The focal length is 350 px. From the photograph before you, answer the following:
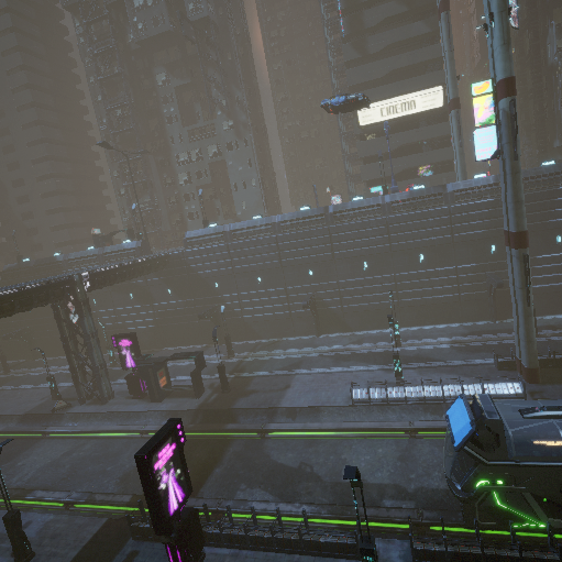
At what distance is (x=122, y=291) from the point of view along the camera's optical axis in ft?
154

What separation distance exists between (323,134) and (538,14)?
39071mm

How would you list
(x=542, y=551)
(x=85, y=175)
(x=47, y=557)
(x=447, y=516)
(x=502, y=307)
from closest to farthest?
(x=542, y=551)
(x=447, y=516)
(x=47, y=557)
(x=502, y=307)
(x=85, y=175)

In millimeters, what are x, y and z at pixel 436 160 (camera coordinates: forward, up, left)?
(42633, 15235, -19548)

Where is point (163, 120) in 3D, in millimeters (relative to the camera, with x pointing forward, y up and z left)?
(55230, 25178, 18247)

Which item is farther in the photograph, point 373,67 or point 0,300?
point 373,67

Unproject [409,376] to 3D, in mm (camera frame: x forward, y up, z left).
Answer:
(26846, -7327, -9961)

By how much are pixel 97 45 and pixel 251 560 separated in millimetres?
66131

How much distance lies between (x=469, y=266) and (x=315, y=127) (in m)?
49.2

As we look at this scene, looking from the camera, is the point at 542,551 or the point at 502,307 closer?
the point at 542,551

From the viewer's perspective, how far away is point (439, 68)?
4149 cm

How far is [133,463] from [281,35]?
7787cm

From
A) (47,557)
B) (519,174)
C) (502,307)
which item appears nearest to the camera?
(47,557)

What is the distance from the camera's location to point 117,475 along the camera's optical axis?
80.0 feet

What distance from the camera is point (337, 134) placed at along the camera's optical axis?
71.2 meters

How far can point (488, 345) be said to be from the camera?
95.5 ft

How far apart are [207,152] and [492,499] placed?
5324 centimetres

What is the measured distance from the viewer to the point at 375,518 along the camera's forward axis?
16034mm

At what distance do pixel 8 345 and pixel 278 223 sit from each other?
46.1 meters

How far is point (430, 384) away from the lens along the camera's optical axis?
25.2 meters

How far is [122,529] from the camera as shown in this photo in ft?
59.8

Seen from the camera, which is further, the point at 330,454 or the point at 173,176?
the point at 173,176

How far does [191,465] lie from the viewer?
77.8 ft
